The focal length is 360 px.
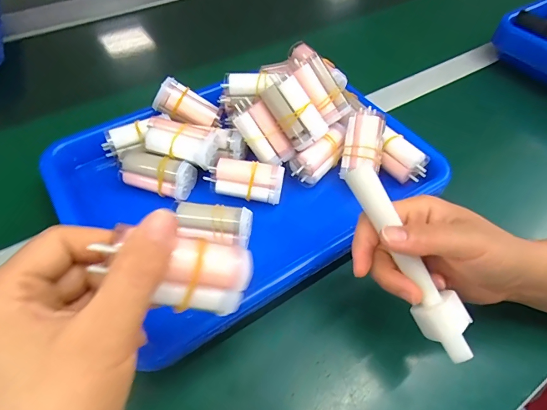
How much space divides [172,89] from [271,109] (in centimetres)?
10.7

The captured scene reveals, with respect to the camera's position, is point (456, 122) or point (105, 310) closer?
point (105, 310)

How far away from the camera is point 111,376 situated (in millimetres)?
130

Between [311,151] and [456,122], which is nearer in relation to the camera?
[311,151]

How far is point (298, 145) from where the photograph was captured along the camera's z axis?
34.3 centimetres

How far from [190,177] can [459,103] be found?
403mm

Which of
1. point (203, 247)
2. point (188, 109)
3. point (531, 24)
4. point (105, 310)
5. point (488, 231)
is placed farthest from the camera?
point (531, 24)

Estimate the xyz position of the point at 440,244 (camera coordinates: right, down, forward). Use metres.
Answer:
(0.099, 0.023, 0.215)

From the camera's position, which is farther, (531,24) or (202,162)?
(531,24)

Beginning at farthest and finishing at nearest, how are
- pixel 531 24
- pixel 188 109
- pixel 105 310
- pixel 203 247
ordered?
pixel 531 24, pixel 188 109, pixel 203 247, pixel 105 310

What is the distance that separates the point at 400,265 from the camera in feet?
0.78

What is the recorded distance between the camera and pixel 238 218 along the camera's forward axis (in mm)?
297

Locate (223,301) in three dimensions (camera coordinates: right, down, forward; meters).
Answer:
(-0.025, 0.048, 0.179)

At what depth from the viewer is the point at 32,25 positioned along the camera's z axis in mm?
574

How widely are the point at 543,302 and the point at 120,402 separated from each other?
0.28m

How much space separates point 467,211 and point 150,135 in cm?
26.5

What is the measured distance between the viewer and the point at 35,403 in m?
0.12

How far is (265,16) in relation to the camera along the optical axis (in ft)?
2.38

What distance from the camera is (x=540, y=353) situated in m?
0.27

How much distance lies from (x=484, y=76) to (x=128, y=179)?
0.49m

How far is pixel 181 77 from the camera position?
65.5 cm

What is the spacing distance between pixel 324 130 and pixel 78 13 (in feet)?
1.78

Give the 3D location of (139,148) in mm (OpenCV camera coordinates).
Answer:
(-125, -53, 338)
